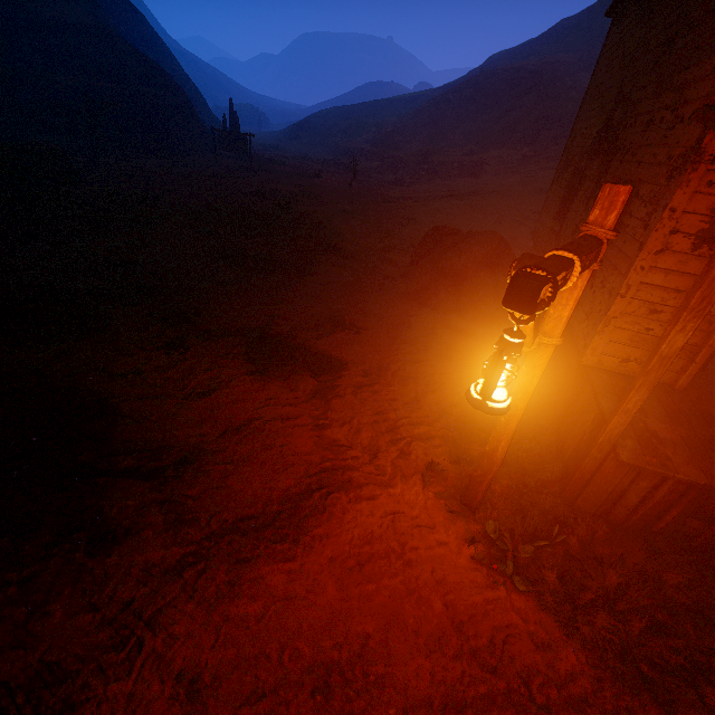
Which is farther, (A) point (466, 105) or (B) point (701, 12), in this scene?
(A) point (466, 105)

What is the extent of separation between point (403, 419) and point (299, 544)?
232 cm

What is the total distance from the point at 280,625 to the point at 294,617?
12cm

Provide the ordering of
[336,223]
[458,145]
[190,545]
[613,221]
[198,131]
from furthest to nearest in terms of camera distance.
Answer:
[458,145] > [198,131] > [336,223] > [190,545] > [613,221]

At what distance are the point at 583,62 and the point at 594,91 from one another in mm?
35214

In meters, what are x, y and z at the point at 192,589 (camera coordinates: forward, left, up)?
(3.10, 1.43, -2.01)

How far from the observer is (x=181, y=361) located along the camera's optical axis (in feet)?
19.0

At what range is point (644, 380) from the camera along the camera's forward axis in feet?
10.9

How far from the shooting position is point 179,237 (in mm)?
11047

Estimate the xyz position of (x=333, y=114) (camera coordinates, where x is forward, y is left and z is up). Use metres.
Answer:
(57.28, 3.85, 38.93)

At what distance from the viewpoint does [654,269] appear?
444cm

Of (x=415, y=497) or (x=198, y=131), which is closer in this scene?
(x=415, y=497)

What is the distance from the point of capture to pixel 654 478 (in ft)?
12.2

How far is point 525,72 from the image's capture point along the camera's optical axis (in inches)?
1299

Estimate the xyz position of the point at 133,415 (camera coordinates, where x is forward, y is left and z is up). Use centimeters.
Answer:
(469, 294, -75)

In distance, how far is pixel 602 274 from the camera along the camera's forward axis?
543 centimetres

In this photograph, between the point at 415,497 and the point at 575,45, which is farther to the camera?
the point at 575,45

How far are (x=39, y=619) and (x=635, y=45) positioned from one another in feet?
41.3

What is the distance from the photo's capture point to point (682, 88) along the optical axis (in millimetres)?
4637

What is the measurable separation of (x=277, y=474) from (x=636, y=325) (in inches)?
198

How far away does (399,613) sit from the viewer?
3.12m

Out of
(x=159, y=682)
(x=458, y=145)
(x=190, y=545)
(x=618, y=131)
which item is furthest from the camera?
(x=458, y=145)

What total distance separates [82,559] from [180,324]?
14.1 feet
